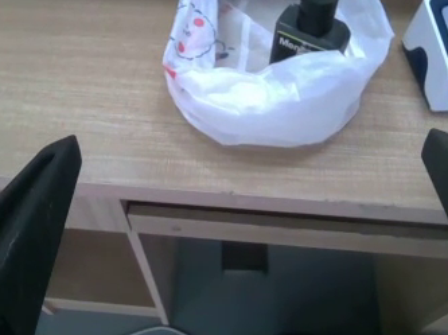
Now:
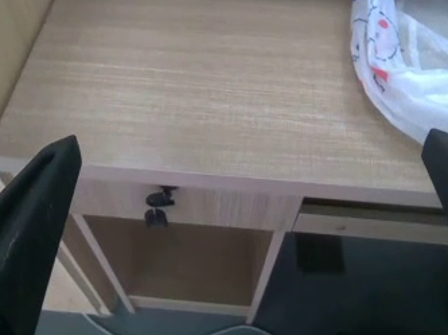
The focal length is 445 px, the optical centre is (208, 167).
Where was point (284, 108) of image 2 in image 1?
[95, 108]
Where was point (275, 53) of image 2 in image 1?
[103, 53]
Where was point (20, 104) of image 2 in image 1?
out of view
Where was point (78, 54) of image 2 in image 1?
out of view
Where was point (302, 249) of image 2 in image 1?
[226, 249]
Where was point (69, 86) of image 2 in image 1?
out of view
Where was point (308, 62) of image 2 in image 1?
[135, 62]
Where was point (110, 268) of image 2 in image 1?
hidden
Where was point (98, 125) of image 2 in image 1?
out of view
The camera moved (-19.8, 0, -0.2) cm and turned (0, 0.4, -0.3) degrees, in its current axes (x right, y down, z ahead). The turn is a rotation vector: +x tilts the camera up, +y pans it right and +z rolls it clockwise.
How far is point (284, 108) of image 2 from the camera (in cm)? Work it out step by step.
Match in image 1: (95, 108)
Lens distortion: small
With the camera's turn undone = (95, 108) rotated by (0, -0.4, 0.3) degrees = (92, 107)
Shift in x = 92 - 284 = -192 px
Pixels from centre = 92 - 208 = -116 px
Depth = (focal length × move right - pixels from centre × move ahead) / shift = (445 × (-19.8) - (-116) × (-0.2)) / (-192) = (-8811 - 23.2) / (-192) = -8834.2 / (-192) = 46.0 cm
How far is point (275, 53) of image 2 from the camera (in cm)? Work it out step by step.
Match in image 1: (103, 53)
Lens distortion: small
With the camera's turn undone = (103, 53) rotated by (0, -0.4, 0.3) degrees = (100, 52)
Shift in x = 100 - 275 = -175 px
Pixels from centre = 100 - 208 = -108 px
Depth = (focal length × move right - pixels from centre × move ahead) / shift = (445 × (-19.8) - (-108) × (-0.2)) / (-175) = (-8811 - 21.6) / (-175) = -8832.6 / (-175) = 50.5 cm
